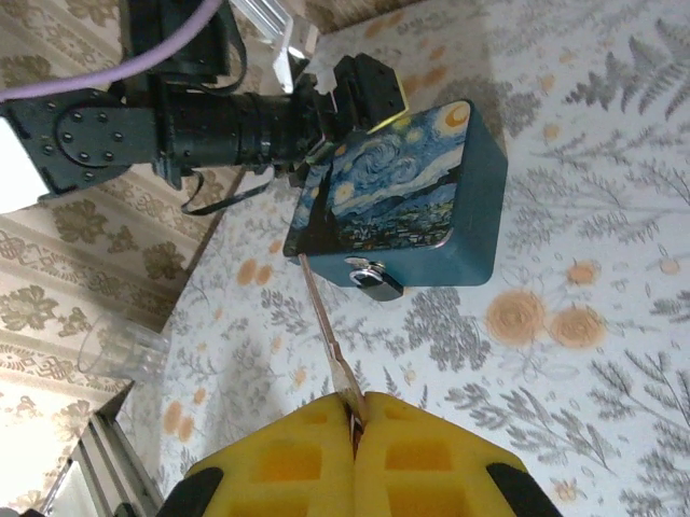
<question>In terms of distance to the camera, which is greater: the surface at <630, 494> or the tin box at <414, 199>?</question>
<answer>the tin box at <414, 199></answer>
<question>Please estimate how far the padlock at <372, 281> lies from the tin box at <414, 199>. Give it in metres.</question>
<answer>0.078 m</answer>
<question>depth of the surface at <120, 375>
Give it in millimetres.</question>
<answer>595 mm</answer>
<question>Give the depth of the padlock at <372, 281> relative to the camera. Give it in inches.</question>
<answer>13.7 in</answer>
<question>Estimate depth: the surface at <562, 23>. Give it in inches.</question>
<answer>15.5 in</answer>
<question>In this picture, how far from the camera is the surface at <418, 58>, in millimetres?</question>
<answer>518 mm</answer>
